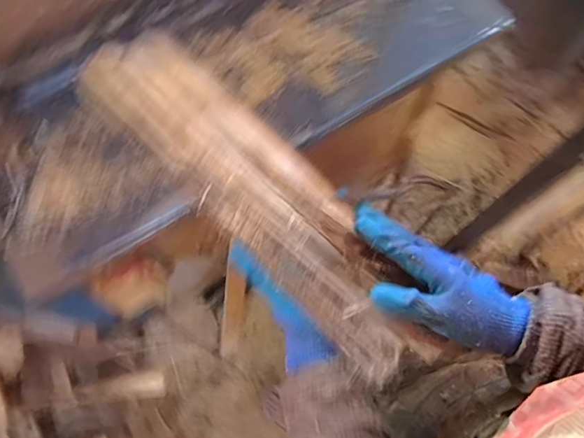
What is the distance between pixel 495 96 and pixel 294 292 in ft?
4.740

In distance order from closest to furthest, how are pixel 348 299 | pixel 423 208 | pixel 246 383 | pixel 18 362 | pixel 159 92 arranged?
1. pixel 348 299
2. pixel 159 92
3. pixel 18 362
4. pixel 246 383
5. pixel 423 208

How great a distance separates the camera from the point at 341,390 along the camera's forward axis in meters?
0.389

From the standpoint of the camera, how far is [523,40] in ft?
4.790

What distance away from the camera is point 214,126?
0.452 meters

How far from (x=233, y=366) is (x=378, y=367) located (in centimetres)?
94.2

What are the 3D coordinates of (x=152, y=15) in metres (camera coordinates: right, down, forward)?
(-0.193, -0.281, 0.589)

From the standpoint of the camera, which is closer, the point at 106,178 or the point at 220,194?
the point at 220,194

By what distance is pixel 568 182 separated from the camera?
0.962 meters

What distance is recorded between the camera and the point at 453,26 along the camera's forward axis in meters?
0.567

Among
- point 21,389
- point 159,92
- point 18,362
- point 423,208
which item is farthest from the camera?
point 423,208

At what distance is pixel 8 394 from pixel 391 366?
106.5 cm

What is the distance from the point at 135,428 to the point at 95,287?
0.756 metres

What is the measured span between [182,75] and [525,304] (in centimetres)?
42.0

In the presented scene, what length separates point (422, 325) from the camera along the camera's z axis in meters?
0.388

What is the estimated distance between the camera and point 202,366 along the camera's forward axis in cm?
123.1

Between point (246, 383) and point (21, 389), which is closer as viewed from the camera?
point (21, 389)

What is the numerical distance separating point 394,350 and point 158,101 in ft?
1.154

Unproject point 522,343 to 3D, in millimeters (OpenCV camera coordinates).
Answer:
(198, 107, 370)

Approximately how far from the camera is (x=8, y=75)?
0.557 meters

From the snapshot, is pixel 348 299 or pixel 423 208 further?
pixel 423 208

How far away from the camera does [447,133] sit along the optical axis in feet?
4.633

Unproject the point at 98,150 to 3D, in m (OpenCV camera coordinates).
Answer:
(-0.236, -0.084, 0.519)
